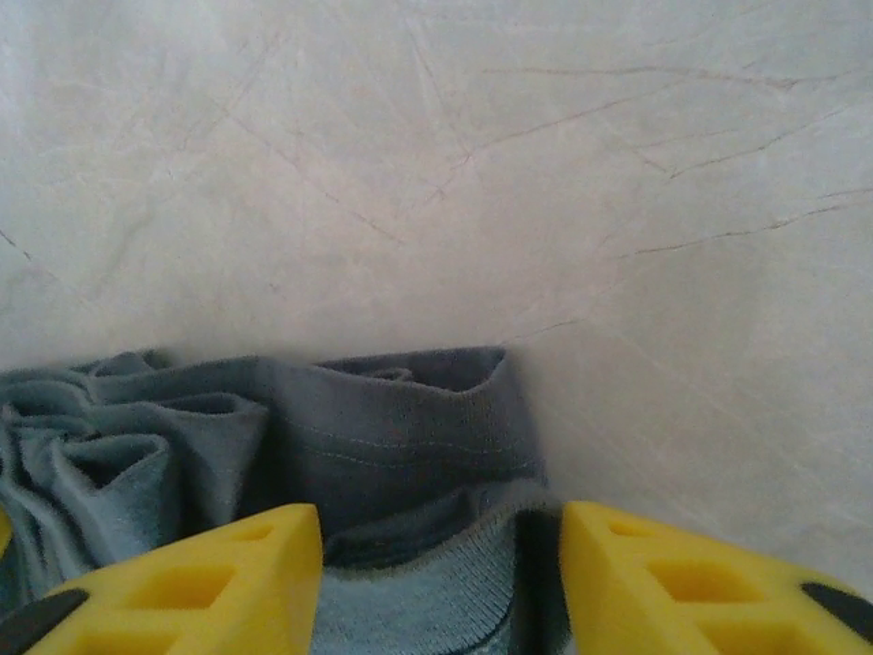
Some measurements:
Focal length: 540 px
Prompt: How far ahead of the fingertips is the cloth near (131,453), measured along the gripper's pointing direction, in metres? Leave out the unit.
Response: 0.036

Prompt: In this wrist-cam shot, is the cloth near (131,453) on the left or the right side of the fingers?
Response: left

